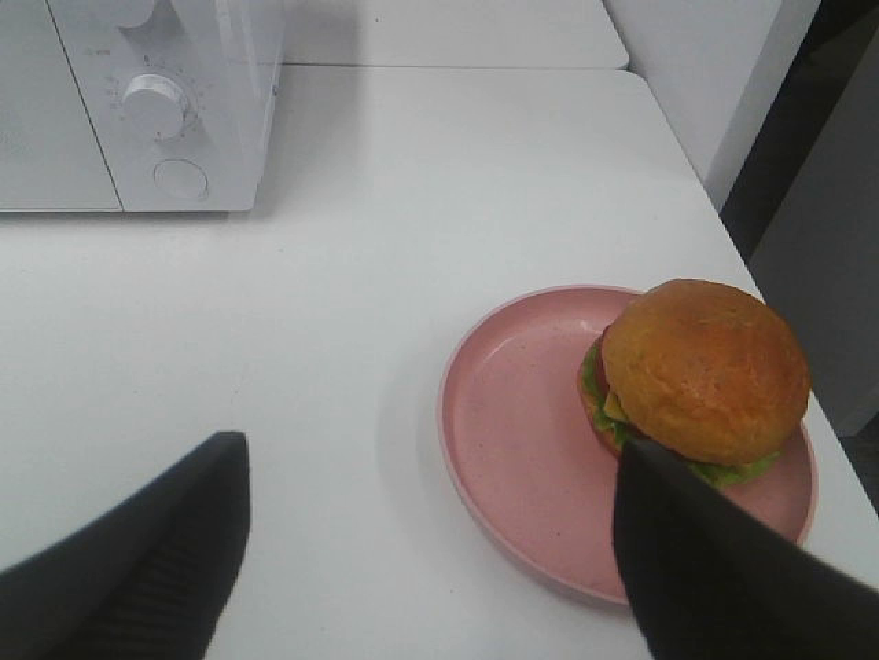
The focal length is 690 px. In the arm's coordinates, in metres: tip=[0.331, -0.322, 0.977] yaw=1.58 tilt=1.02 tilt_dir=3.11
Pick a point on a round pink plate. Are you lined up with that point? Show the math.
Round pink plate: at (515, 440)
Where the gripper would land, going straight down: below the image
Offset right in the image: about 0.066 m
Offset up in the image: about 0.134 m
Image right, in the arm's axes = (cos(yaw), sin(yaw)) = (cos(1.58), sin(1.58)) = (-0.009, 1.000)
Image up, in the arm's axes = (-sin(yaw), cos(yaw)) = (-1.000, -0.009)
Move = offset right * image right + offset up * image up = 0.066 * (-0.009, 1.000) + 0.134 * (-1.000, -0.009) = (-0.135, 0.065) m
Goal = tip + move = (0.331, -0.322) + (-0.135, 0.065) = (0.196, -0.257) m
Length of the move = sqrt((-0.135)^2 + 0.065^2) = 0.150 m
Lined up (within 0.02 m)? 0.150 >= 0.02, so no
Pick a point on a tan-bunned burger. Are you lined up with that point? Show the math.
Tan-bunned burger: at (703, 369)
Where the gripper would land, going straight down: below the image
Offset right in the image: about 0.140 m
Offset up in the image: about 0.127 m
Image right, in the arm's axes = (cos(yaw), sin(yaw)) = (cos(1.58), sin(1.58)) = (-0.009, 1.000)
Image up, in the arm's axes = (-sin(yaw), cos(yaw)) = (-1.000, -0.009)
Move = offset right * image right + offset up * image up = 0.140 * (-0.009, 1.000) + 0.127 * (-1.000, -0.009) = (-0.128, 0.139) m
Goal = tip + move = (0.331, -0.322) + (-0.128, 0.139) = (0.203, -0.183) m
Length of the move = sqrt((-0.128)^2 + 0.139^2) = 0.189 m
Lined up (within 0.02 m)? 0.189 >= 0.02, so no
